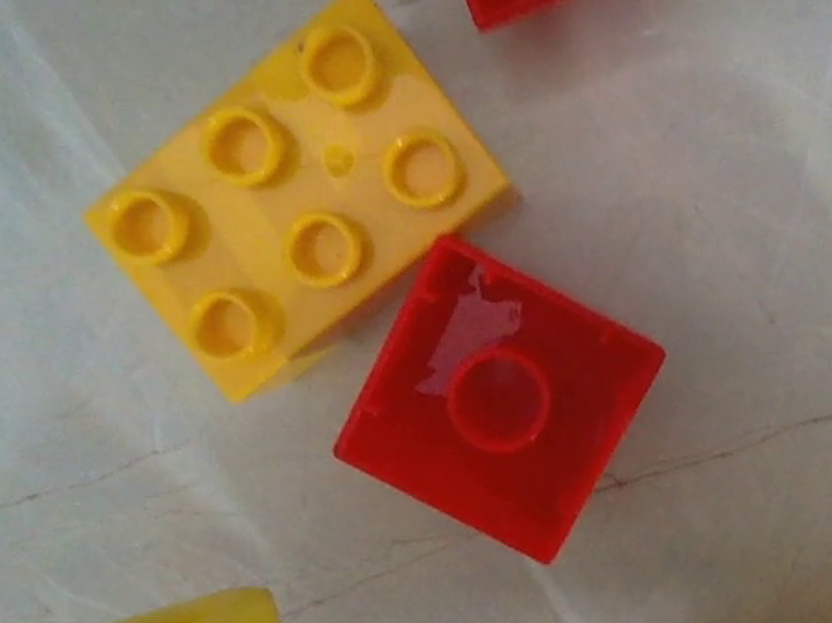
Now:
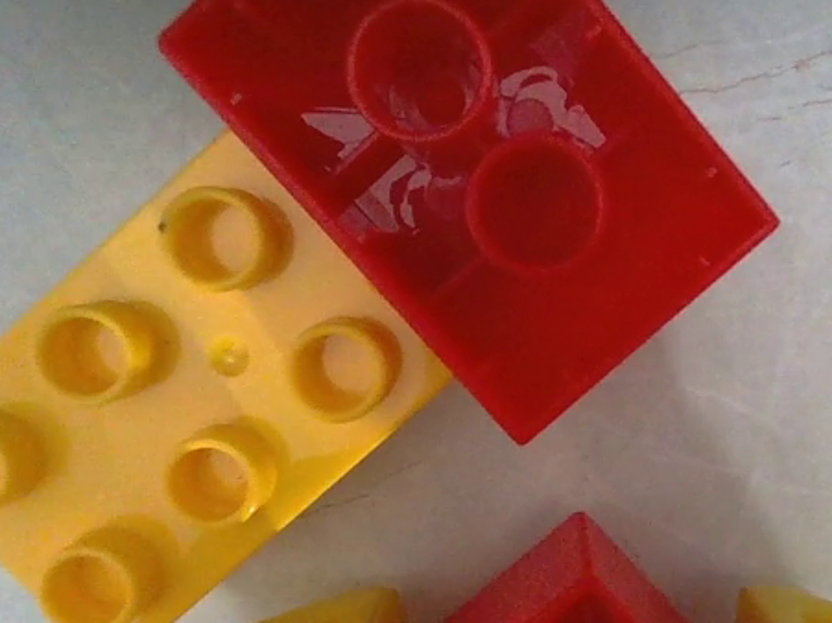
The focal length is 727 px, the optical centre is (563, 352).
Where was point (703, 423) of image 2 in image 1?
[769, 104]
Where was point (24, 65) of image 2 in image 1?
out of view
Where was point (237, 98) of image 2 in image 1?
moved
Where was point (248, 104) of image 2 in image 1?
moved
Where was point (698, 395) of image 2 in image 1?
[764, 80]
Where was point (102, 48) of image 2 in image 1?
out of view
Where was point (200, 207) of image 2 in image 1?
moved
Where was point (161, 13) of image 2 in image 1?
out of view
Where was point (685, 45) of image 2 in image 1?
out of view
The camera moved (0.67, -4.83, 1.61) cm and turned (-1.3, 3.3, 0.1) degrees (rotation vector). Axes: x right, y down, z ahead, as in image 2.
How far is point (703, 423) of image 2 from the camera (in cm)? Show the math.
In image 1: (769, 104)
Lens distortion: small
Corrected for the turn = (769, 104) rotated by (1.3, -3.3, -0.1) degrees = (725, 89)
Parallax in y = 89 - 423 = -334 px
Pixels from centre = 89 - 352 = -263 px
Depth = (focal length × move down - pixels from centre × move ahead) / parallax = (727 × (-4.83) - (-263) × 1.61) / (-334) = (-3511.41 - (-423.43)) / (-334) = -3087.98 / (-334) = 9.2 cm
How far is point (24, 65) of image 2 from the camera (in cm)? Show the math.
In image 1: out of view, so can't triangulate
Depth ≈ 8.2 cm
